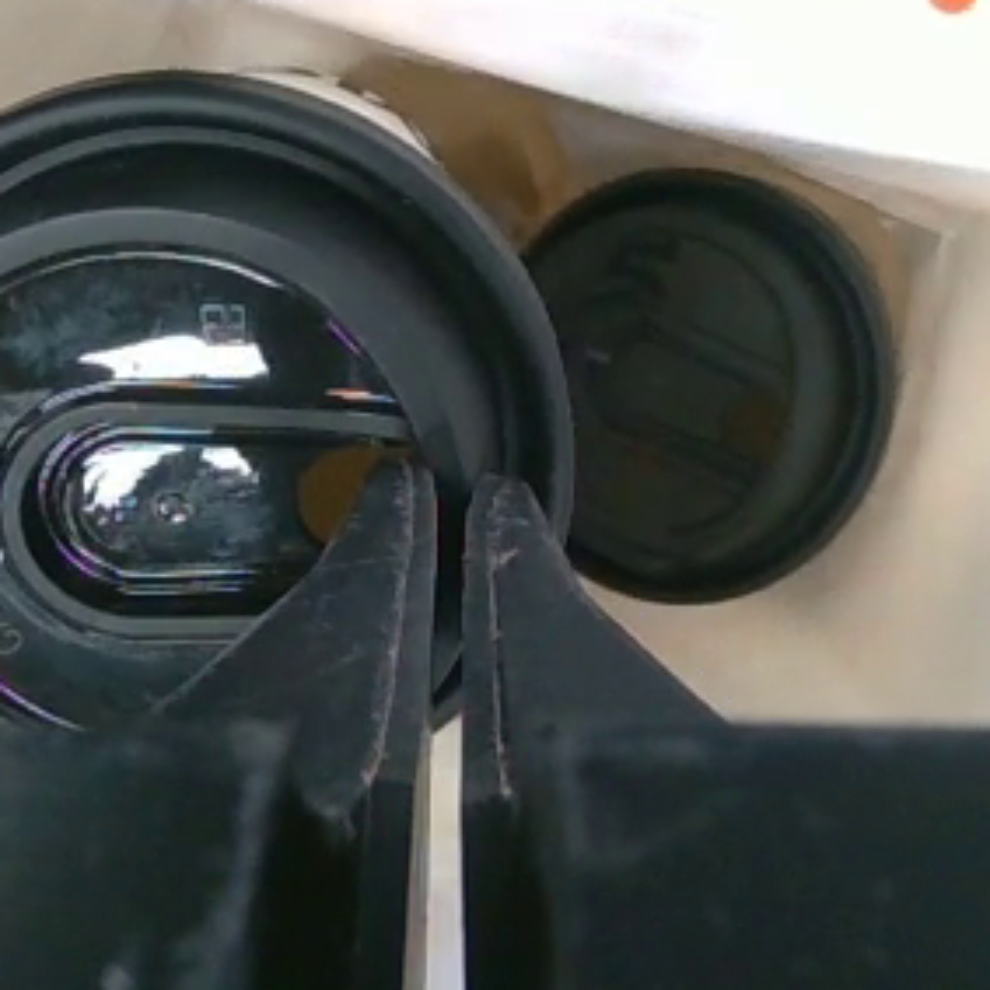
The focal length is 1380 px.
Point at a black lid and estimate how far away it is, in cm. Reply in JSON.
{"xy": [725, 341], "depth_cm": 27.7}
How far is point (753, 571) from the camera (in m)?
0.274
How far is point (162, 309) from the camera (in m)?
0.142
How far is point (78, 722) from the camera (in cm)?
15.4
